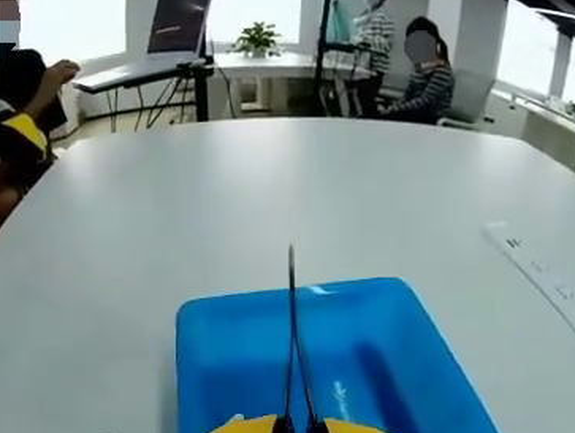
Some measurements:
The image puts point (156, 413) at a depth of 0.5 feet.
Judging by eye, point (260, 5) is 11.7 feet from the camera.
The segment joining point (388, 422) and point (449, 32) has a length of 14.2 feet.
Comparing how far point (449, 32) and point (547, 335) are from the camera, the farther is point (449, 32).
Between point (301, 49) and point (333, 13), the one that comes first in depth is point (333, 13).
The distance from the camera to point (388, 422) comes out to 0.5 feet.
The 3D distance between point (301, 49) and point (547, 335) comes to 14.3 feet.
